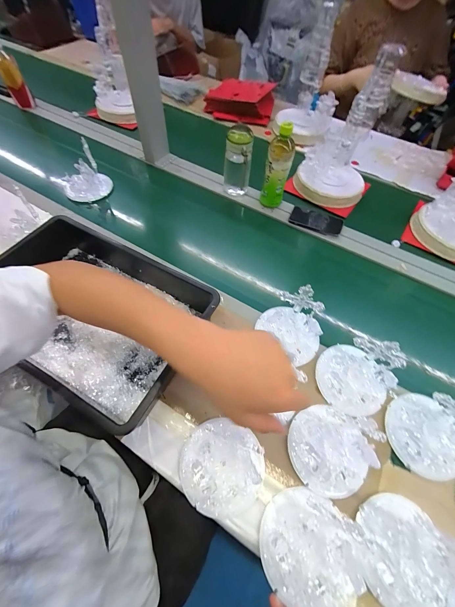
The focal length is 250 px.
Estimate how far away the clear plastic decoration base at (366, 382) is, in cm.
43.7
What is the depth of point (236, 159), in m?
0.685
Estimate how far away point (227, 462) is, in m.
0.389
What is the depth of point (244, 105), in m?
1.007
